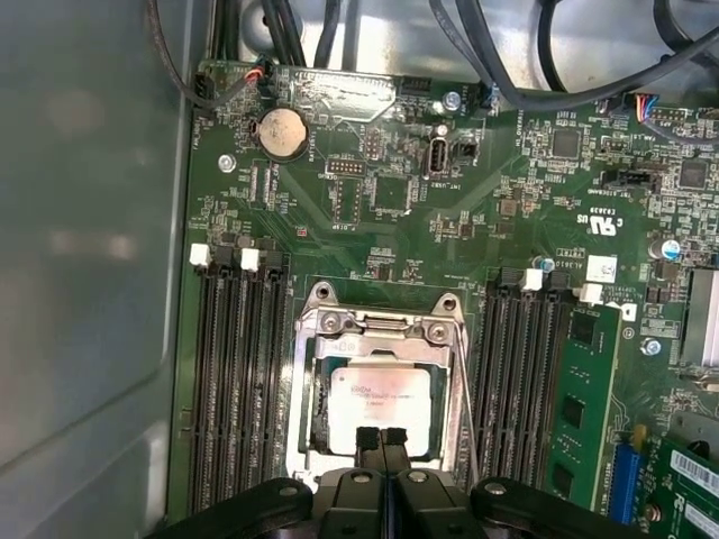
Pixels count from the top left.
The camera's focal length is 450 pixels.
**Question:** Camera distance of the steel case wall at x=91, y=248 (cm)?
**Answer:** approximately 13.2 centimetres

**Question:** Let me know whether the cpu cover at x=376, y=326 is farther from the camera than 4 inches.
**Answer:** yes

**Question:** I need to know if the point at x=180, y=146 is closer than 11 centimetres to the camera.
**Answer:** no

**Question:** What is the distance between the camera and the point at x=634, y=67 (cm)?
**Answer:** approximately 20.5 centimetres

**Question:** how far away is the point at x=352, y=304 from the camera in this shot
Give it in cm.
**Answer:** approximately 19.6 centimetres

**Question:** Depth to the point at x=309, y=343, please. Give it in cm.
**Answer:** approximately 19.5 centimetres

